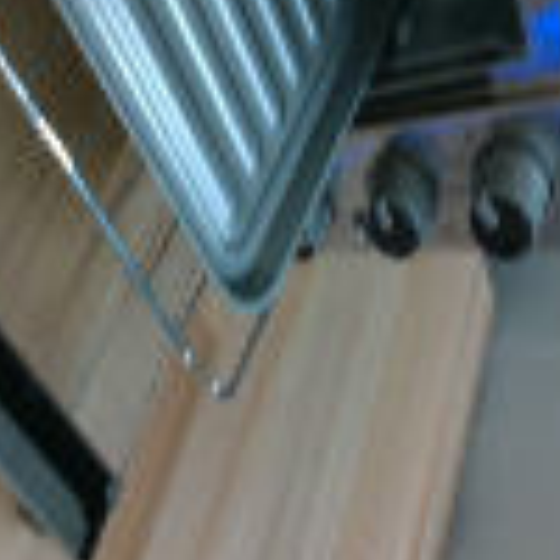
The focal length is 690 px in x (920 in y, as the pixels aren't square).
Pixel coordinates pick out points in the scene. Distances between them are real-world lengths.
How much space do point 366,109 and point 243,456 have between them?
0.188 m

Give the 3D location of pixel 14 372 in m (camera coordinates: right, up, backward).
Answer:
(-0.113, -0.029, -0.298)

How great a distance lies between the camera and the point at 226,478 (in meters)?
0.437

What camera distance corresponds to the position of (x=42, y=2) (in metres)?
0.343

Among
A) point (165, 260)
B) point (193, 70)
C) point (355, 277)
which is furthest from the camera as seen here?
point (355, 277)

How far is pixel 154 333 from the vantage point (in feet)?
1.288

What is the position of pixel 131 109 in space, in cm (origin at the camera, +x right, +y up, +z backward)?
(-5.7, 4.9, -26.5)

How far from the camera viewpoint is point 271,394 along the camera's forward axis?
475 mm

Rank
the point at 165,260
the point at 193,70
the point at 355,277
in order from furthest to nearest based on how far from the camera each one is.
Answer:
the point at 355,277 → the point at 165,260 → the point at 193,70

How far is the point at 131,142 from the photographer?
1.256ft

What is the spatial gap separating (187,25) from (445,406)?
472mm

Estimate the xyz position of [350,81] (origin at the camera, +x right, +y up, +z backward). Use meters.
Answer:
(0.036, 0.077, -0.356)

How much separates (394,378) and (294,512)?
15.8 cm

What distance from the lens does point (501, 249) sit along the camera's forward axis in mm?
343

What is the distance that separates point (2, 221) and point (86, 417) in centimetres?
8.6

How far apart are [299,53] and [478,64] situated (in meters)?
0.087

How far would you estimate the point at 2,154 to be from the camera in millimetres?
327

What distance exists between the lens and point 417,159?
357 millimetres

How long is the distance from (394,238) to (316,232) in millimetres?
58

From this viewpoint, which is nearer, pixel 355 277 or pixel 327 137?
pixel 327 137

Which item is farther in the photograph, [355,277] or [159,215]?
[355,277]

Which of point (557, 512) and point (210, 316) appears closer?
point (210, 316)

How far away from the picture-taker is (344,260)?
0.549 meters
